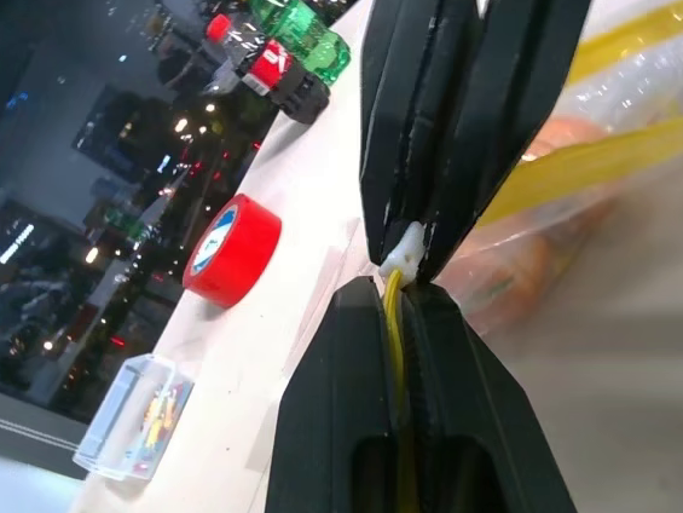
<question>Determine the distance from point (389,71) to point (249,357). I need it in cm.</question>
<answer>30.9 centimetres</answer>
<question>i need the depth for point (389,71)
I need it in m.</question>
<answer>0.084 metres</answer>
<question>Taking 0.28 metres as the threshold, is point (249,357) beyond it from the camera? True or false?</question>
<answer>true</answer>
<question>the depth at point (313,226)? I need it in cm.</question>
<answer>39.5 centimetres</answer>
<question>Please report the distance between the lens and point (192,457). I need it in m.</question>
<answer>0.347 metres</answer>
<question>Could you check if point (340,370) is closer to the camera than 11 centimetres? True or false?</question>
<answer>true</answer>
